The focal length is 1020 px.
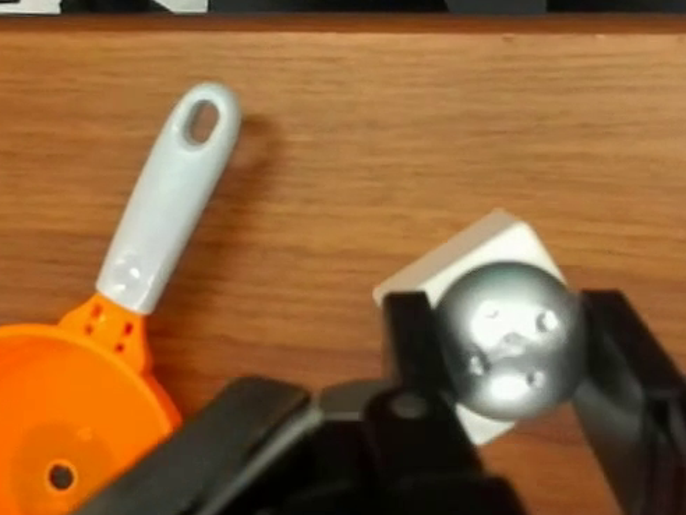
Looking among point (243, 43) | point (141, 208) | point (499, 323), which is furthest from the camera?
point (243, 43)

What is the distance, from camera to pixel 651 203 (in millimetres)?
272

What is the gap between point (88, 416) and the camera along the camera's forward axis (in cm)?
30.2

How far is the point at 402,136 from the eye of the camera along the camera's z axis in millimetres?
284

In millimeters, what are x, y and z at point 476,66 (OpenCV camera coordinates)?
(36, -52, 280)

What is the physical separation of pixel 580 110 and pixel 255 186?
9.3 centimetres

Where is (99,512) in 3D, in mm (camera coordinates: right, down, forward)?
(-25, 27, 107)

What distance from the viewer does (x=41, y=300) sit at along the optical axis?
0.308 metres

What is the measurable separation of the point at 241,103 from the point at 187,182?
3.8 cm

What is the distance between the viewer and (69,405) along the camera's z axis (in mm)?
303

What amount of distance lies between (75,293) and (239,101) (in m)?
0.076

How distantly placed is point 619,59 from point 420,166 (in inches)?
2.36

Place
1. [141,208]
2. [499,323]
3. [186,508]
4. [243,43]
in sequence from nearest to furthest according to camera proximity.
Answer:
[186,508] < [499,323] < [141,208] < [243,43]

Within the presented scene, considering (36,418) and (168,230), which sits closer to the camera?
(168,230)

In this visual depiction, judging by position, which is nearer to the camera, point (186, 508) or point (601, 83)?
point (186, 508)

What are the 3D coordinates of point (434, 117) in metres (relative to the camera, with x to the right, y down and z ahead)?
(0.025, -0.039, 0.282)

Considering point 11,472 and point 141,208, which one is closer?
point 141,208

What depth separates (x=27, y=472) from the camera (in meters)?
0.306

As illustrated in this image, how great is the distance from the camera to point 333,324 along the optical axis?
11.43 inches

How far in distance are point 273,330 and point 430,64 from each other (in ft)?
0.285

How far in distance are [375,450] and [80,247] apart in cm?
20.5

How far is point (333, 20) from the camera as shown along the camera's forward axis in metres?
0.291

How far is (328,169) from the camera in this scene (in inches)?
11.37
